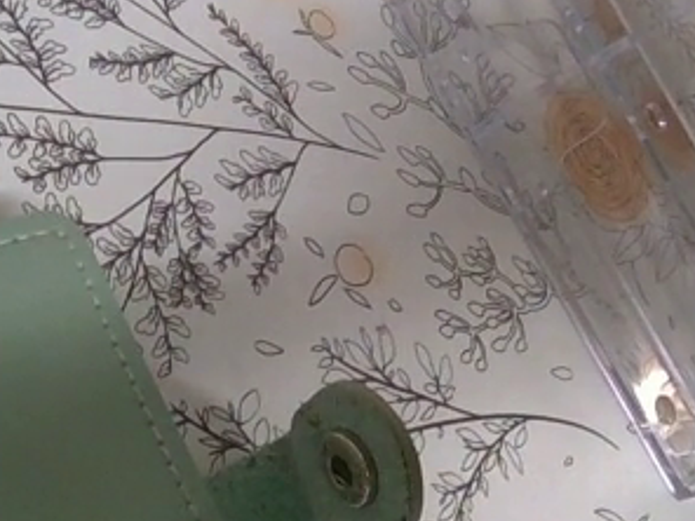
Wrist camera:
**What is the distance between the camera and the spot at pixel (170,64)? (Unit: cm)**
17 centimetres

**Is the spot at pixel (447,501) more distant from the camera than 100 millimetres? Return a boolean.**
True

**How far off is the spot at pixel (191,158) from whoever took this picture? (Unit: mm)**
163 millimetres

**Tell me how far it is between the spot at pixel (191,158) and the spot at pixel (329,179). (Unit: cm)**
3 centimetres

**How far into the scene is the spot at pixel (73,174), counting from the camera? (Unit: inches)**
6 inches

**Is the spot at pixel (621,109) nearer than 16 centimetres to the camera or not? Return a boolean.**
False

